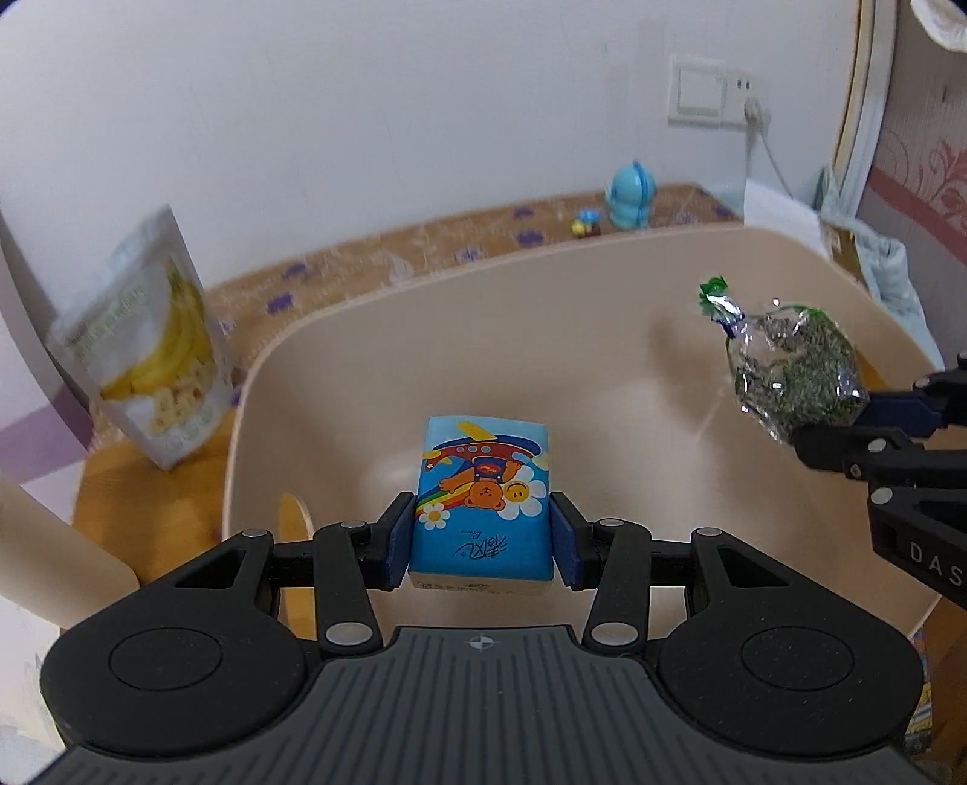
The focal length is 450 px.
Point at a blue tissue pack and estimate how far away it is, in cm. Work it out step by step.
Position in the image: (481, 527)
Opposite edges: (418, 499), (548, 509)
Size in pixels = √((548 − 418)² + (509 − 499)²) = 130 px
Physical size ≈ 4.0 cm
Depth = focal length × physical size / size in pixels = 450 × 4.0 / 130 = 13.8 cm
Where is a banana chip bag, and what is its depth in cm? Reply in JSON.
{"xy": [142, 345], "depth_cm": 22.8}
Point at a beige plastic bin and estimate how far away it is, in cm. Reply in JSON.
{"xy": [589, 339], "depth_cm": 24.1}
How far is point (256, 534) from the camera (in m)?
0.09
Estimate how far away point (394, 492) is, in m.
0.26
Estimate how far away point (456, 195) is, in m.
0.45
